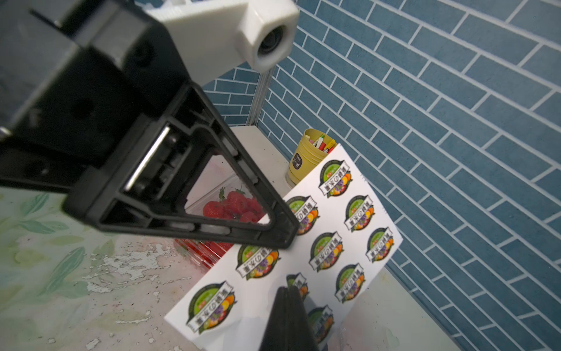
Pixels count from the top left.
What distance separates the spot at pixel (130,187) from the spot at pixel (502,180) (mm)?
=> 586
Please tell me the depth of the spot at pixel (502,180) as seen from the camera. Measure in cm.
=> 39.0
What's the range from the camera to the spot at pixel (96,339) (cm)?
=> 25.3
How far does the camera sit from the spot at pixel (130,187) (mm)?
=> 81
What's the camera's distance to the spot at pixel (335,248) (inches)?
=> 4.5
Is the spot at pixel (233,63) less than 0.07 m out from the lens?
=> no
